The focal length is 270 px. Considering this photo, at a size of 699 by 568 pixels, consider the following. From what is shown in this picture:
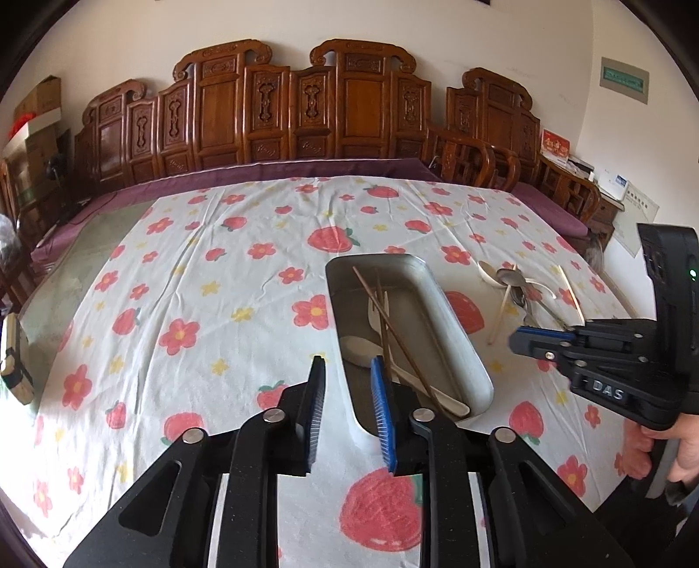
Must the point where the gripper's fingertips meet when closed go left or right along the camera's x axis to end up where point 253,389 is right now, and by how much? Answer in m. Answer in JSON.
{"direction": "left", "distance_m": 0.092}

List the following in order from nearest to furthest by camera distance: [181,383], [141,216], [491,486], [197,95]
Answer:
[491,486]
[181,383]
[141,216]
[197,95]

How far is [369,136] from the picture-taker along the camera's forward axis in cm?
113.0

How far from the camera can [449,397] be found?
23.6cm

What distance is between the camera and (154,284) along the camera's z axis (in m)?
0.331

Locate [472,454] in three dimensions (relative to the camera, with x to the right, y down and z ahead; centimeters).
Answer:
(3.7, 4.8, 6.5)

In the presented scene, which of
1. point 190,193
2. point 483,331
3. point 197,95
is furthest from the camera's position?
point 197,95

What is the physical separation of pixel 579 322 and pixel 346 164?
1.041m

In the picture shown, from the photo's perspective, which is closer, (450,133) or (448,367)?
(448,367)

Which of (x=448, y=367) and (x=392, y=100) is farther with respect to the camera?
(x=392, y=100)

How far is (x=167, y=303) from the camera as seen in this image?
0.308m

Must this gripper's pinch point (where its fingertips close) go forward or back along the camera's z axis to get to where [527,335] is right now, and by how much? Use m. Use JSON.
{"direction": "forward", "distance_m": 0.037}

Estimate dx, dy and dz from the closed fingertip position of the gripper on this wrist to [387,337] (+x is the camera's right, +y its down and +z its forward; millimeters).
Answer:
(41, 8, 156)

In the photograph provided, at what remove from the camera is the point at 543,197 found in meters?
1.106

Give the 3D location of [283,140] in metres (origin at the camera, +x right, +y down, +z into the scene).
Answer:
(-0.307, -0.737, 1.082)

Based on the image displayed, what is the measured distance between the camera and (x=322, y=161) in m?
1.096

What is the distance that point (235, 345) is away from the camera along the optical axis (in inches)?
10.76

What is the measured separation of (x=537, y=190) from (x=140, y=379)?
1.797 m

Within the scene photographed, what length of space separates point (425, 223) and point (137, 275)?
53.4 cm

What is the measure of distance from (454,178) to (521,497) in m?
1.139

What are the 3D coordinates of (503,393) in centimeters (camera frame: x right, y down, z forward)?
(17.0, 10.5, 24.6)

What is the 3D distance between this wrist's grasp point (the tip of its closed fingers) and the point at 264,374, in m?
0.154

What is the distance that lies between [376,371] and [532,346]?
0.429 ft

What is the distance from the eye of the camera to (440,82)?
1023 millimetres

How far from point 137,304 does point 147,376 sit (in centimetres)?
13.5

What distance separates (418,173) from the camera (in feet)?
3.444

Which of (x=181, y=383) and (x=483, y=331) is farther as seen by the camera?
(x=483, y=331)
